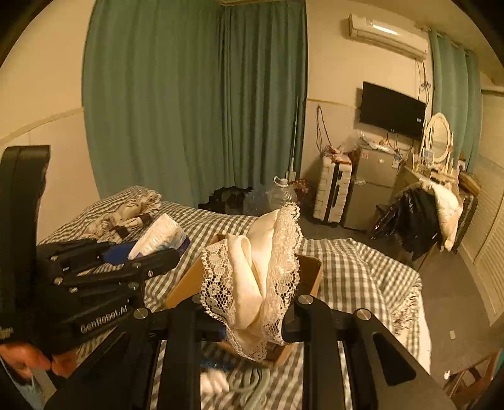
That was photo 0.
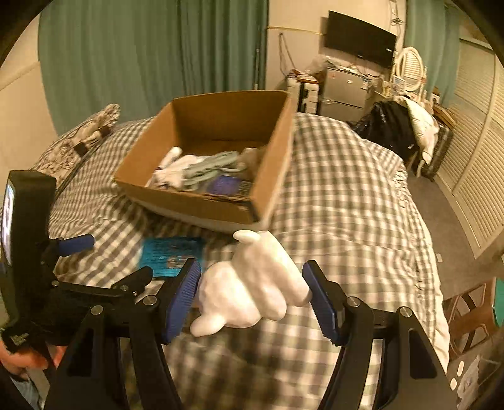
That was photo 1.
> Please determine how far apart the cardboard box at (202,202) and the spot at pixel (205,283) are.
Approximately 0.11 metres.
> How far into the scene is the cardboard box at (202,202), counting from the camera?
About 0.19 metres from the camera.
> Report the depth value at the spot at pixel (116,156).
About 0.33 metres from the camera.
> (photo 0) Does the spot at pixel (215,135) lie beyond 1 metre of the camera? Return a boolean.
True
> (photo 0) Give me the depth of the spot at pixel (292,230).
Somewhere near 0.10 metres.
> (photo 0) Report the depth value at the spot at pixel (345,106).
It's about 1.57 metres away.
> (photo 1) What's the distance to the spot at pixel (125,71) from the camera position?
It's 0.89 metres away.
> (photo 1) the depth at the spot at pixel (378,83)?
It's 1.32 metres away.
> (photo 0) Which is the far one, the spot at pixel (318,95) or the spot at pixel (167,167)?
the spot at pixel (318,95)
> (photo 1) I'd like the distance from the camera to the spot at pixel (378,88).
I'd estimate 1.33 metres.
